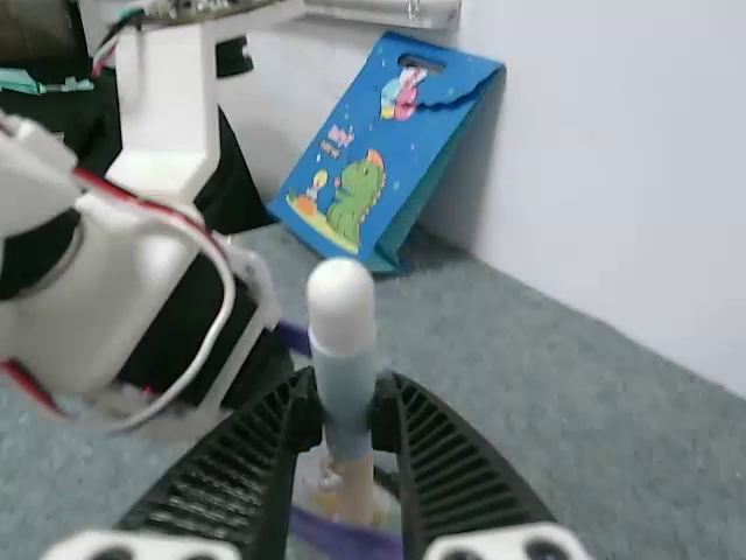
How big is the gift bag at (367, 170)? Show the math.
Real size ~ 25.7 cm
Edge pixels: (325, 255), (432, 45)
Size in the image = sqrt((432 - 325)**2 + (255 - 45)**2) = 236 px
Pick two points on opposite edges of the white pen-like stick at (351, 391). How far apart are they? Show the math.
Real size ~ 1.2 cm
Edge pixels: (319, 393), (373, 390)
Size in the image = sqrt((373 - 319)**2 + (393 - 390)**2) = 54 px
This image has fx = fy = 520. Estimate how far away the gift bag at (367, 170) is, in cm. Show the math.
Depth = focal length * real size / size in the image = 520 * 25.7 / 236 = 56.6 cm
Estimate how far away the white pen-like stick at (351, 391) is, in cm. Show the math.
Depth = focal length * real size / size in the image = 520 * 1.2 / 54 = 11.6 cm
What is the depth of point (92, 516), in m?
0.30
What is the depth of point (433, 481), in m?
0.09
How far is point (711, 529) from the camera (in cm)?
31.9
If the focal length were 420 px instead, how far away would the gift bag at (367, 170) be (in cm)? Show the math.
Depth = focal length * real size / size in the image = 420 * 25.7 / 236 = 45.7 cm
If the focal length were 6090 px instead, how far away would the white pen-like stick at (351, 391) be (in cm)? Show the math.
Depth = focal length * real size / size in the image = 6090 * 1.2 / 54 = 135.3 cm
